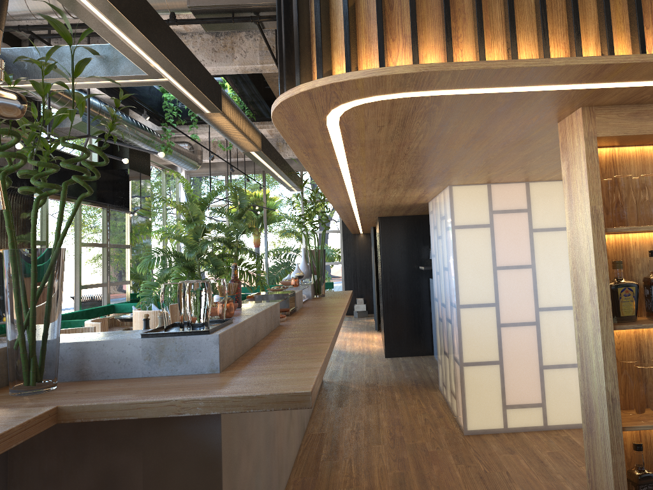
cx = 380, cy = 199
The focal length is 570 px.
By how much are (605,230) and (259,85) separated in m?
7.29

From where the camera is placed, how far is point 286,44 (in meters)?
2.04

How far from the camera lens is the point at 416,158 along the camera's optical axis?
3.30 m

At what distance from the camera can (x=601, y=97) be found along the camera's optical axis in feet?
6.97

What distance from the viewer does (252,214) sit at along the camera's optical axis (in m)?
14.6

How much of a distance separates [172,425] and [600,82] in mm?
2042

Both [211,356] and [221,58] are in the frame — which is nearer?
[211,356]

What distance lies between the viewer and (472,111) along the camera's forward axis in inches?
88.1

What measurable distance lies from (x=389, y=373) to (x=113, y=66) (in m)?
5.49

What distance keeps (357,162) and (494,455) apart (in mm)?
2398

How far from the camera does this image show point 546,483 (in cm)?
355

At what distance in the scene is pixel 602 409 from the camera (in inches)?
86.4

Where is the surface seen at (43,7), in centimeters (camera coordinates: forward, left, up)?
(447, 266, 151)

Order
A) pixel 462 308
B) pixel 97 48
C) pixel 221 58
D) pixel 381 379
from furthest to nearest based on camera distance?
pixel 221 58
pixel 381 379
pixel 462 308
pixel 97 48

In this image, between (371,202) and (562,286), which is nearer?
(562,286)

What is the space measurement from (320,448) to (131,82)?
3.17m

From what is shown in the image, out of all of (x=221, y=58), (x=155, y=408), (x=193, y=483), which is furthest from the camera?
(x=221, y=58)

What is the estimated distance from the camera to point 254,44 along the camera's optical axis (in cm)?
731

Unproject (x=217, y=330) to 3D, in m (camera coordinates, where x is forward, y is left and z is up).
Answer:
(2.39, 0.69, -0.55)

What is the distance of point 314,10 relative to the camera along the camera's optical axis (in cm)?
188

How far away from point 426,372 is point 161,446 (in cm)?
514

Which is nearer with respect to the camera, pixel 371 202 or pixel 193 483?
pixel 193 483

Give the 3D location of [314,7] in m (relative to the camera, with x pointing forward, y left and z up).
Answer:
(1.88, 0.22, 0.64)
